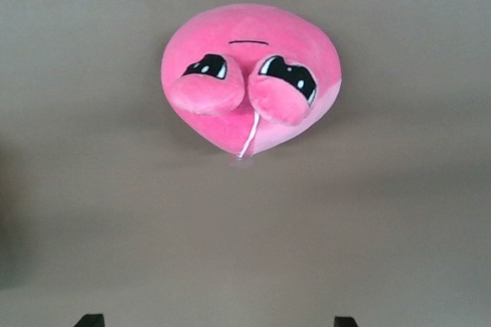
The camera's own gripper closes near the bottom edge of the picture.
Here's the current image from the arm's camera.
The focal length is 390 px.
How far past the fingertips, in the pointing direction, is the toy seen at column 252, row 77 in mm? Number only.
163

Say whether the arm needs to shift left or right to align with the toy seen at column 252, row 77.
right

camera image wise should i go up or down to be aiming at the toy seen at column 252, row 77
up

